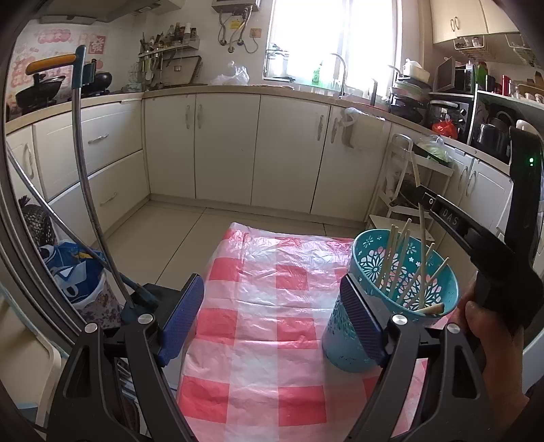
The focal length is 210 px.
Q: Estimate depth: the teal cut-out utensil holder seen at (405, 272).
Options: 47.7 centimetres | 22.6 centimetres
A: 22.6 centimetres
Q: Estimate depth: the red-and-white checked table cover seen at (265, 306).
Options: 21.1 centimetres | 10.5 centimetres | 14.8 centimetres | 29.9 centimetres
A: 29.9 centimetres
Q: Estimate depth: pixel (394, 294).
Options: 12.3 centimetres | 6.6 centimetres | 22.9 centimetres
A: 22.9 centimetres
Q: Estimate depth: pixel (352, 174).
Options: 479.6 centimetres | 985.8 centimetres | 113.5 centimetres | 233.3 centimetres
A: 113.5 centimetres
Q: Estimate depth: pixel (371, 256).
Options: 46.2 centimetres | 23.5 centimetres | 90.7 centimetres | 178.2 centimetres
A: 23.5 centimetres
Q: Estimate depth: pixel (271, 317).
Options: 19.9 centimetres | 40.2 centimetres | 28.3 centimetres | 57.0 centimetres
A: 28.3 centimetres
